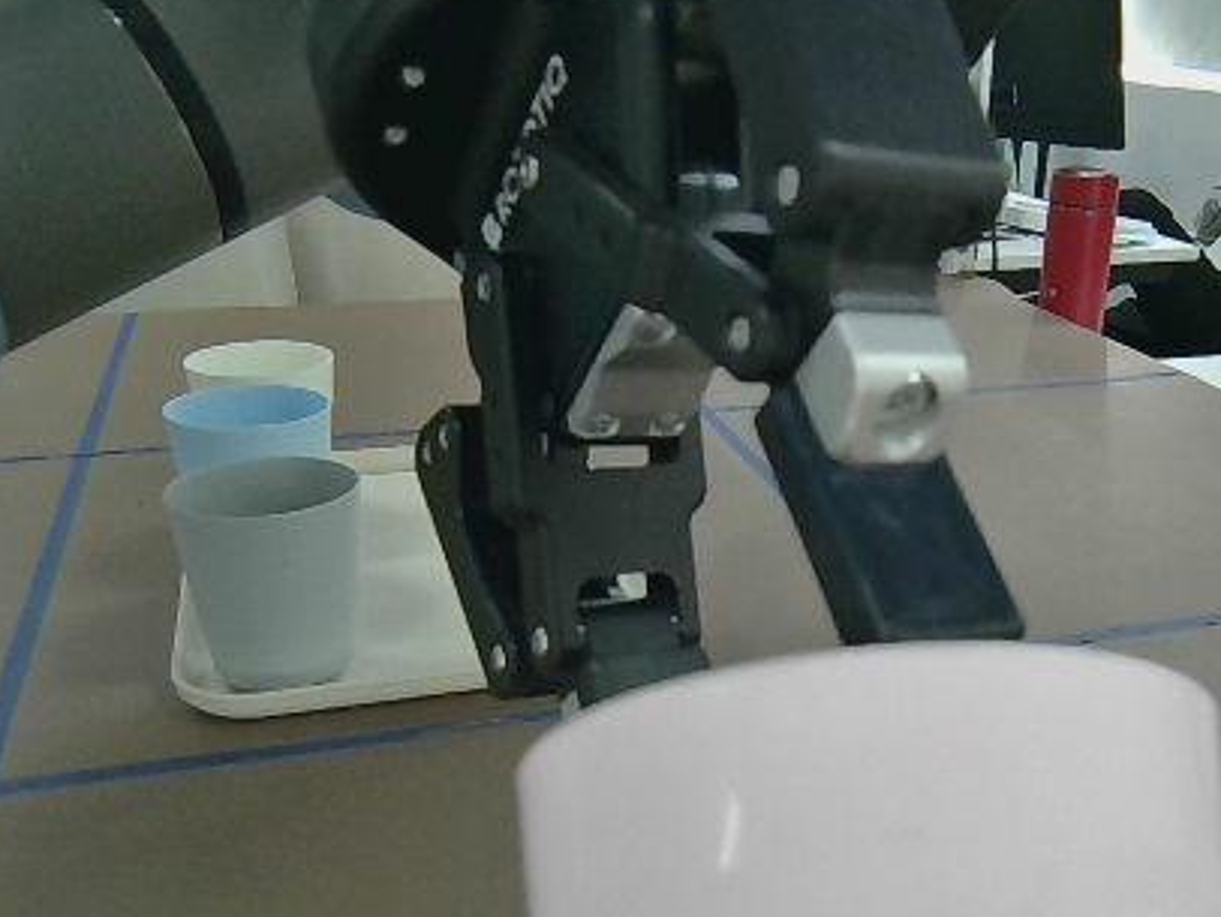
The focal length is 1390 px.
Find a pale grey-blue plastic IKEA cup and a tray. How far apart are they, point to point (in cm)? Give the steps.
Pale grey-blue plastic IKEA cup: pixel (263, 527), depth ≈ 54.6 cm
Tray: pixel (410, 626), depth ≈ 64.6 cm
Difference across the image ≈ 5.2 cm
Depth difference = 64.6 − 54.6 = 10.0 cm
Distance = √(difference across the image² + depth difference²) = √(5.2² + 10.0²) = 11.3 cm
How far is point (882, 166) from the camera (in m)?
0.18
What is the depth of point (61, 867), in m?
0.47
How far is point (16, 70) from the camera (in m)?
0.26
